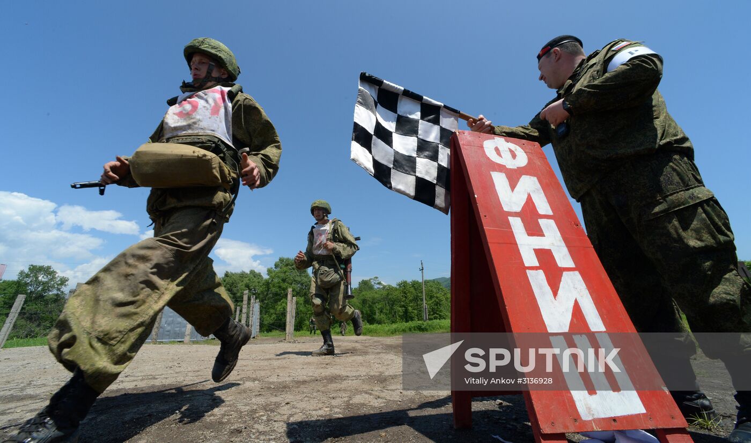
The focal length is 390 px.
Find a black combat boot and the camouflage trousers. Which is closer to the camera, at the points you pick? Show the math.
Black combat boot: at (229, 347), depth ≈ 175.2 cm
Camouflage trousers: at (144, 296), depth ≈ 120.3 cm
Comparison: 120.3 < 175.2
Answer: camouflage trousers
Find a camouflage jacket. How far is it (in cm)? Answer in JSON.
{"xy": [608, 117], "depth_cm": 141.1}
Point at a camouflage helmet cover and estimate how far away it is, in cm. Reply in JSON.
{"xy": [213, 53], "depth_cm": 171.4}
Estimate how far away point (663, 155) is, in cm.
132.5
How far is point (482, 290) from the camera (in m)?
1.452
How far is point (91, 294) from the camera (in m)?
1.148
